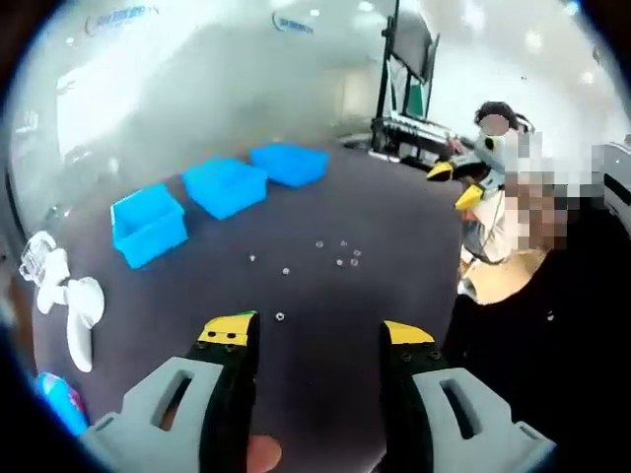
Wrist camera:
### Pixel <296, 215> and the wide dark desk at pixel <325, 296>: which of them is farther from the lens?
pixel <296, 215>

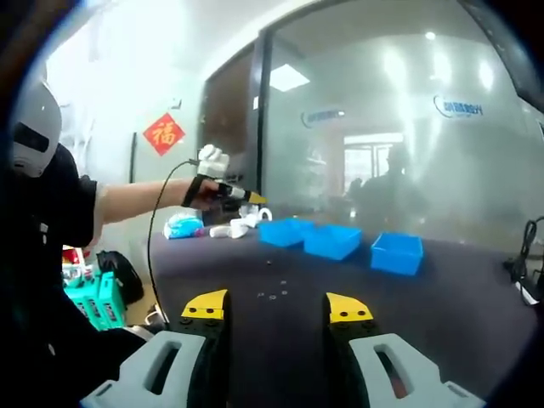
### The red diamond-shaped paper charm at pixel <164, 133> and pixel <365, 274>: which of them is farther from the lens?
the red diamond-shaped paper charm at pixel <164, 133>

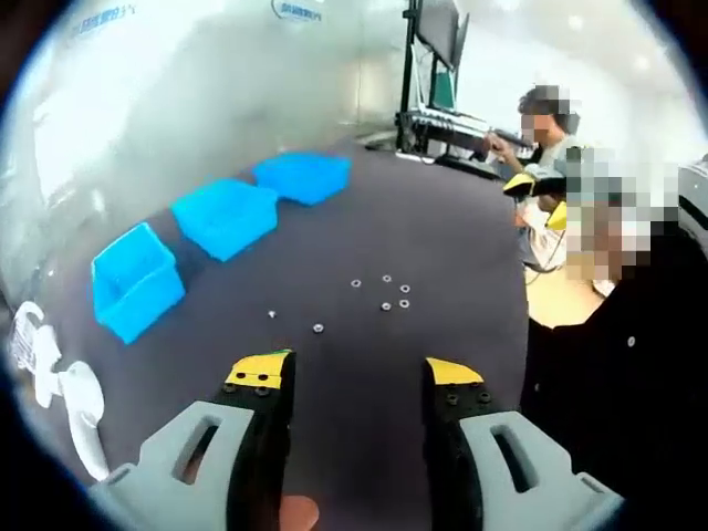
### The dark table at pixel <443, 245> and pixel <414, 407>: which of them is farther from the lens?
the dark table at pixel <443, 245>

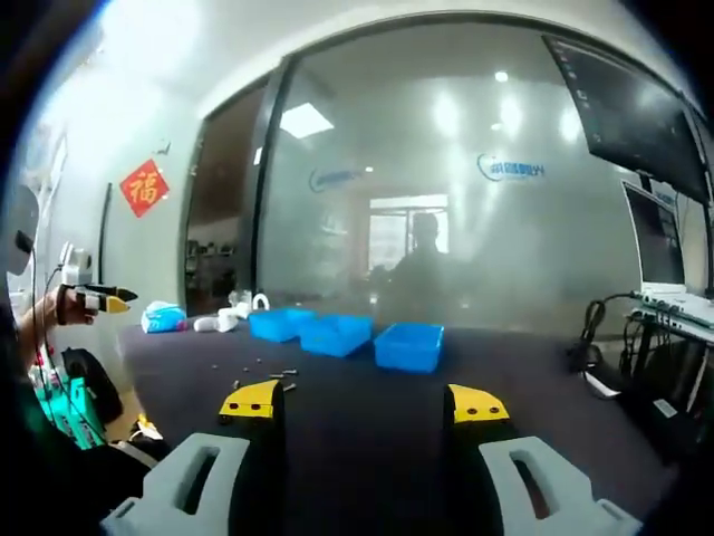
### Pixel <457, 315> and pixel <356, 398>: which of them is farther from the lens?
pixel <457, 315>

